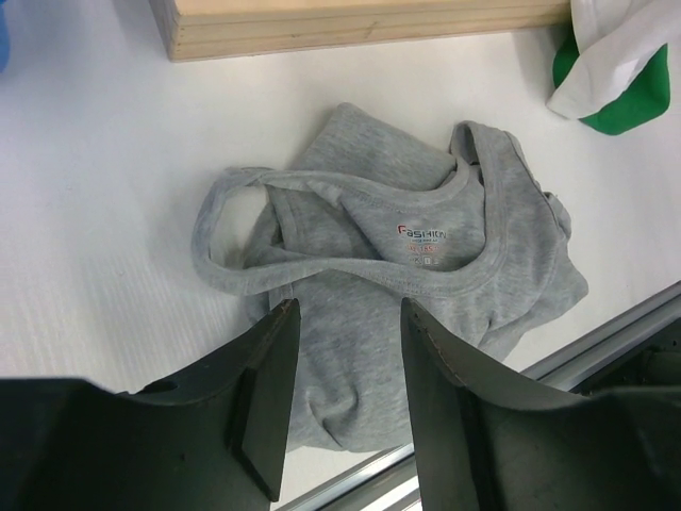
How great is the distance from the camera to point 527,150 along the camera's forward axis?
374 millimetres

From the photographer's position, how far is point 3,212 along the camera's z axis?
0.669 feet

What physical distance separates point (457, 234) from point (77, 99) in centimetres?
22.9

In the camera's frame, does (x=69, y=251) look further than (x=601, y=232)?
No

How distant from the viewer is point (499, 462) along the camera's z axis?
5.6 cm

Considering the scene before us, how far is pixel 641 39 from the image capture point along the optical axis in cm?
31.9

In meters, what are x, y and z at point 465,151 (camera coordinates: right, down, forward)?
(0.095, -0.083, 0.331)

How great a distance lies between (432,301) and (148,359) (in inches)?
6.33

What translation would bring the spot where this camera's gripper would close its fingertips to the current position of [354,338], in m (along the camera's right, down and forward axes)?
(0.004, 0.024, 0.071)

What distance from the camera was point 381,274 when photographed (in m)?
0.231

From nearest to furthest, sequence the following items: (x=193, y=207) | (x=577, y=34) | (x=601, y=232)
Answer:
(x=193, y=207) → (x=577, y=34) → (x=601, y=232)

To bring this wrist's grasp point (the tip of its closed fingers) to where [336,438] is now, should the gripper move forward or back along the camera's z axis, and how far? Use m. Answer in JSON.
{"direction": "forward", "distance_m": 0.062}

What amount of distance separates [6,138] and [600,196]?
0.480 m

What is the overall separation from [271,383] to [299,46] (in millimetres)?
241

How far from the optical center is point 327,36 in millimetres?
272

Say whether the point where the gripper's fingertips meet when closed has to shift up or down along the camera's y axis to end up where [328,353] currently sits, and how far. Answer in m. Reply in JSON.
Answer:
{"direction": "down", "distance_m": 0.032}

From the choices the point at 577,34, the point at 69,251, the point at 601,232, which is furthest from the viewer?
the point at 601,232

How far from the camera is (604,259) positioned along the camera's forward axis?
41.9 centimetres

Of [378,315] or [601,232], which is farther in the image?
[601,232]

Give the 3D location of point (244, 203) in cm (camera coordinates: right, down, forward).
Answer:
(-6.3, -3.2, 25.8)

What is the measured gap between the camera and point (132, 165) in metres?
0.231

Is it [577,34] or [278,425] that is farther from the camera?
[577,34]

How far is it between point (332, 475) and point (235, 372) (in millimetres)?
230

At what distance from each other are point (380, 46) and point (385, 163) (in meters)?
0.102

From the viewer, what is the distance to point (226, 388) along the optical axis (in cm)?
7.2

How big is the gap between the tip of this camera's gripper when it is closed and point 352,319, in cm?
7.7

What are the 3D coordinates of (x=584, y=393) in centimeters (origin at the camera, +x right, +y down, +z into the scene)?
(22.6, 13.0, 38.9)
